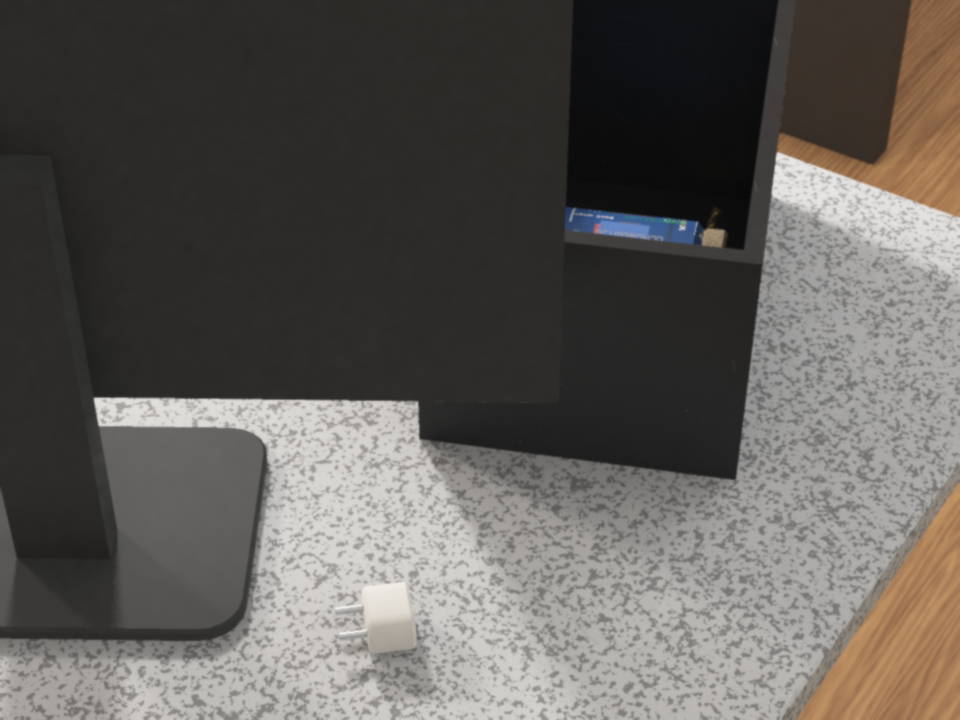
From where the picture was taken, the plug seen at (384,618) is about 107.7 centimeters away.
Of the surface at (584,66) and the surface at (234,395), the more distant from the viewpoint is the surface at (584,66).
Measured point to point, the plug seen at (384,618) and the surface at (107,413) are 27.0 centimeters apart.
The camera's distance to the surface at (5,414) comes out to 105.5 centimeters.
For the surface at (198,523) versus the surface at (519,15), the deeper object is the surface at (198,523).
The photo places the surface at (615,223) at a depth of 124.3 centimeters.
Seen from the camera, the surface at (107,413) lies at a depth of 124.0 centimeters.
